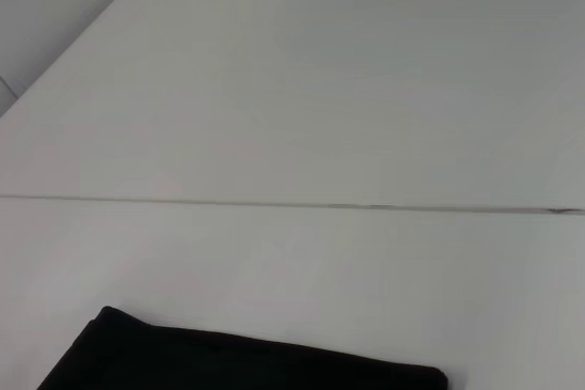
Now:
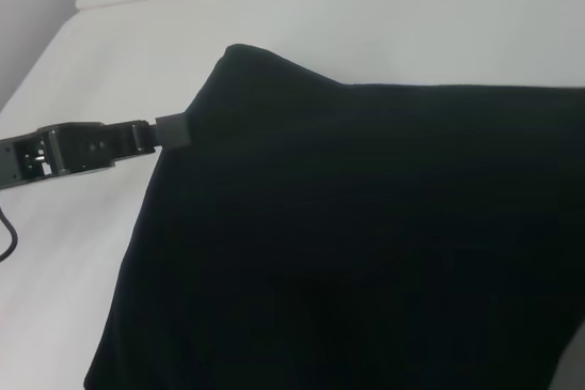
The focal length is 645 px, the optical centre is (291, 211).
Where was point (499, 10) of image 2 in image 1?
[335, 275]
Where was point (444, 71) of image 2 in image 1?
[286, 328]
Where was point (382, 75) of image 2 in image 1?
[232, 322]
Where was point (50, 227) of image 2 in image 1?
out of view
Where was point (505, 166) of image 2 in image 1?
out of view
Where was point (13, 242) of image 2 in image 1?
out of view
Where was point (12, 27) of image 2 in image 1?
out of view
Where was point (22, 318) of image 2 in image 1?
out of view
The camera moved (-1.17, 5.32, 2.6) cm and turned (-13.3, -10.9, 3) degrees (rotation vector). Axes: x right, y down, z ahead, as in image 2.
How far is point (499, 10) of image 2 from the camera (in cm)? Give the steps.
Same point in image 1: (335, 275)
Lens distortion: small
Corrected for the turn = (335, 275) rotated by (13.3, 10.9, -3) degrees = (462, 118)
Parallax in y = 118 - 10 = 108 px
Pixels from centre = 118 - 211 = -93 px
Depth = (focal length · move down - pixels from centre · move ahead) / parallax = (645 · 5.32 - (-93) · 2.6) / 108 = (3431.4 - (-241.8)) / 108 = 3673.2 / 108 = 34.0 cm
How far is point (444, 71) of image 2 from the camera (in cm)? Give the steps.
Same point in image 1: (286, 328)
Lens distortion: small
Corrected for the turn = (286, 328) rotated by (13.3, 10.9, -3) degrees = (412, 174)
Parallax in y = 174 - 71 = 103 px
Pixels from centre = 174 - 211 = -37 px
Depth = (focal length · move down - pixels from centre · move ahead) / parallax = (645 · 5.32 - (-37) · 2.6) / 103 = (3431.4 - (-96.2)) / 103 = 3527.6 / 103 = 34.2 cm
